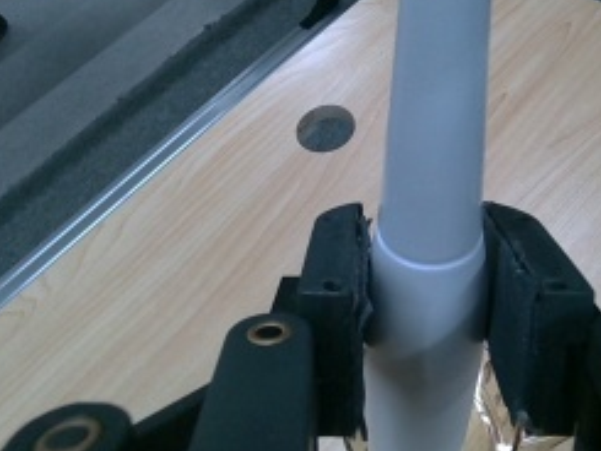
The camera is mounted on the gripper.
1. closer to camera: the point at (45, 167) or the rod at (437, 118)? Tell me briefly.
The rod at (437, 118).
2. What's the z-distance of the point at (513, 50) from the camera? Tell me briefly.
About 42.9 centimetres from the camera.
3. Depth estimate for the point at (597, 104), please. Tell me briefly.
About 38.4 centimetres from the camera.
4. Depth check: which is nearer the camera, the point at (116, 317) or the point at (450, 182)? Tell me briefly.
I'd say the point at (450, 182).
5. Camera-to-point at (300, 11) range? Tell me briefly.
It's 143.9 centimetres away.
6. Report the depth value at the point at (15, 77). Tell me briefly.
154.0 centimetres.
